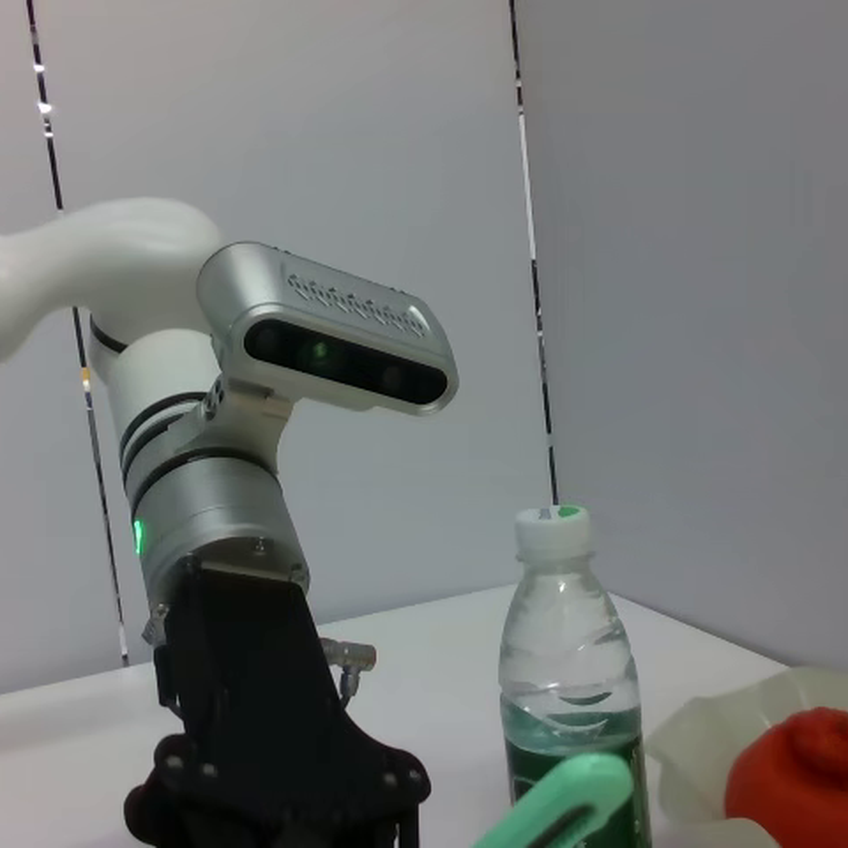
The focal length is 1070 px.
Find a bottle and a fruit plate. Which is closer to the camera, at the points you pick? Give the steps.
Bottle: at (567, 666), depth ≈ 44.6 cm
Fruit plate: at (696, 746), depth ≈ 52.6 cm
Depths: 44.6 < 52.6
Closer: bottle
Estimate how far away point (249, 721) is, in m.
0.356
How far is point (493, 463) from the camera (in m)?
0.986
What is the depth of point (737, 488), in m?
0.760
